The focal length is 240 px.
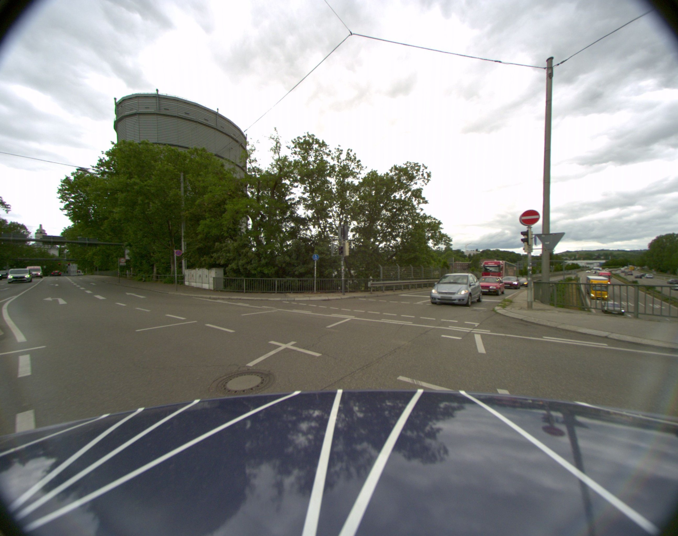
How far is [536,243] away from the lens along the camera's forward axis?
8.83 m

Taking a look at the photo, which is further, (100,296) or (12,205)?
(12,205)

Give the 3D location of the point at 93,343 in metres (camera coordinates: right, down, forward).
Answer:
(-5.87, 1.73, 5.66)

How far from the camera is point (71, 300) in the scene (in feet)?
46.1

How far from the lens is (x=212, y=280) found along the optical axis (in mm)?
20774

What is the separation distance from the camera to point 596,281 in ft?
165

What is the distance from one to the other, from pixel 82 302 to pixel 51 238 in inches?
1142

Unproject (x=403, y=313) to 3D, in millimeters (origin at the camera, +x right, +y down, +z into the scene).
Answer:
(2595, 1763, 9746)

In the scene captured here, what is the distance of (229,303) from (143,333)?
6.37 meters

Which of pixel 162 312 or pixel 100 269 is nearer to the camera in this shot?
pixel 162 312

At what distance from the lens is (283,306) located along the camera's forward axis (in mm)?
11850

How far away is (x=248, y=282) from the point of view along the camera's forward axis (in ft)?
52.9

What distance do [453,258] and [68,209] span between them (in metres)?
51.7

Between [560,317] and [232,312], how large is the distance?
40.6 ft

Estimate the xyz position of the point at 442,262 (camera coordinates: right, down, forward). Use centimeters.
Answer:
(1649, -124, 3850)

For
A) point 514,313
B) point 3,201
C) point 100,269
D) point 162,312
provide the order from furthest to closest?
point 100,269 > point 3,201 > point 162,312 > point 514,313

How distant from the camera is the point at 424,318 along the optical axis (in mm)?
8570

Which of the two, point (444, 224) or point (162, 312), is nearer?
point (162, 312)

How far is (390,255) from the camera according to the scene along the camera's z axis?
26749 millimetres

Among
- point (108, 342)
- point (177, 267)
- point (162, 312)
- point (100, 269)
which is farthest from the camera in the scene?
point (100, 269)

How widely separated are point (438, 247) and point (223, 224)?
2411 centimetres

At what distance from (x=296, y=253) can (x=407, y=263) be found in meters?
13.7

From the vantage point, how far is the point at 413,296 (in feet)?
54.9
